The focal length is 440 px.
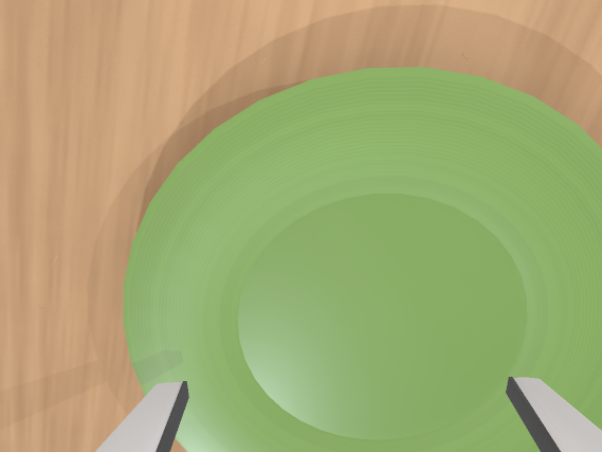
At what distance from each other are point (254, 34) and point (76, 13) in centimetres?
6.9

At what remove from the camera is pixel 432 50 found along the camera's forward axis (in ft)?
0.56

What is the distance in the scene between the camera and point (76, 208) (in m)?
0.20

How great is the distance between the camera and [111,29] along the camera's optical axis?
17.4 centimetres

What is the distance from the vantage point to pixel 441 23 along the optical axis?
0.545 ft

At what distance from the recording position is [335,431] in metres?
0.23

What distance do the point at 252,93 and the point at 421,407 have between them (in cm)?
17.6

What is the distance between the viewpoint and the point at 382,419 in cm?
23.1

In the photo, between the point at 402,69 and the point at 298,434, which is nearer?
the point at 402,69

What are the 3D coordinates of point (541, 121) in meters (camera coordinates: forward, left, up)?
(0.163, -0.091, 0.039)

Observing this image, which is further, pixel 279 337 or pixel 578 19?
pixel 279 337

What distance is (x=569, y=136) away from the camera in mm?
164

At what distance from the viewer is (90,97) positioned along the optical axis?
184mm

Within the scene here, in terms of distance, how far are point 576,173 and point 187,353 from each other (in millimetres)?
188

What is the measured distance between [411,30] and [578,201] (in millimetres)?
96

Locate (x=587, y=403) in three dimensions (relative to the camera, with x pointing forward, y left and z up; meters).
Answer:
(0.209, -0.139, -0.086)
